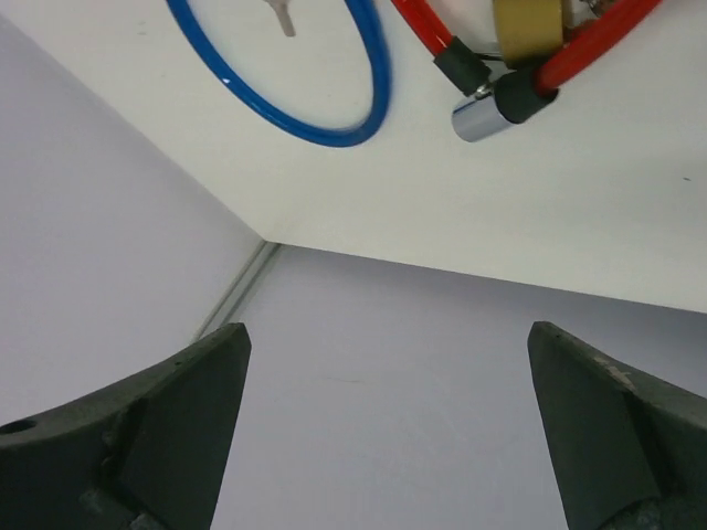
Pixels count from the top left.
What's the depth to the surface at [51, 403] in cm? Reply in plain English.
It's 66.0 cm away.
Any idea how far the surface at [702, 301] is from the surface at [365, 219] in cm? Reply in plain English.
Estimated: 31.2 cm.
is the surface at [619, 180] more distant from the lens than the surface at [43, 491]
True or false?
true
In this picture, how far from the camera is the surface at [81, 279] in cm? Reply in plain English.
66.3 cm from the camera.
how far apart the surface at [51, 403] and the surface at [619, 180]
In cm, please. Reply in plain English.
I get 71.6 cm.
